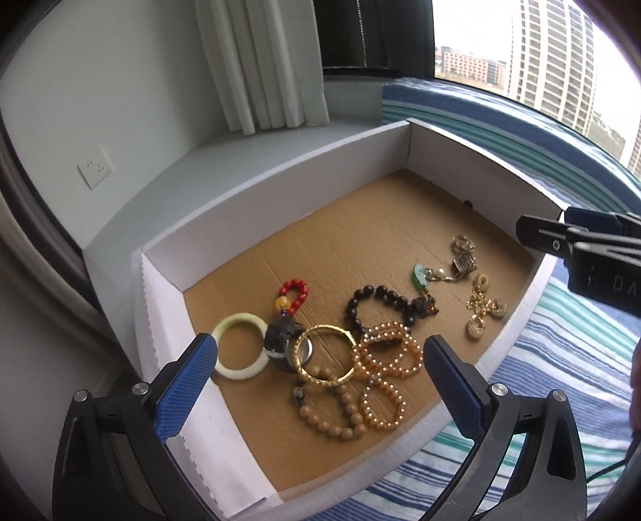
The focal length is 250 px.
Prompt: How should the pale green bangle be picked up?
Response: Grip it gently by its rim, as it could crack if squeezed hard or dropped.

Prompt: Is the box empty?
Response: No, it holds jewelry.

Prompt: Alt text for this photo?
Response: A robotic gripper hovers over a shallow white-sided box holding assorted bracelets and bangles near a window.

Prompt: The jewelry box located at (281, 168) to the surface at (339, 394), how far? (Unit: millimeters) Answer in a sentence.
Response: Measured point to point, the jewelry box located at (281, 168) and the surface at (339, 394) are 273 millimetres apart.

